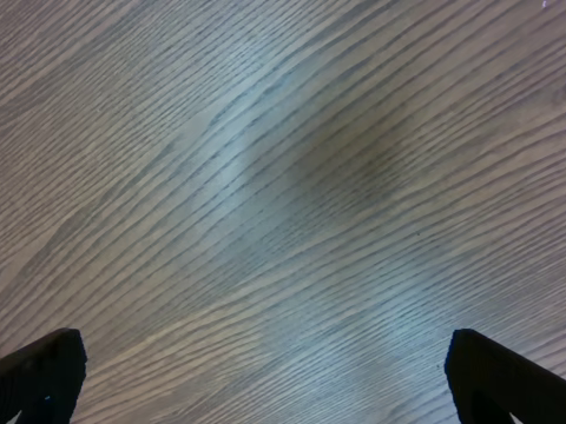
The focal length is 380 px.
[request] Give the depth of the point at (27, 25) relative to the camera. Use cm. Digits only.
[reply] 25.9
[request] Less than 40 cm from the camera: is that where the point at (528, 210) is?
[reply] yes
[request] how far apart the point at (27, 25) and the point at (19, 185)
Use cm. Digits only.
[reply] 12.0
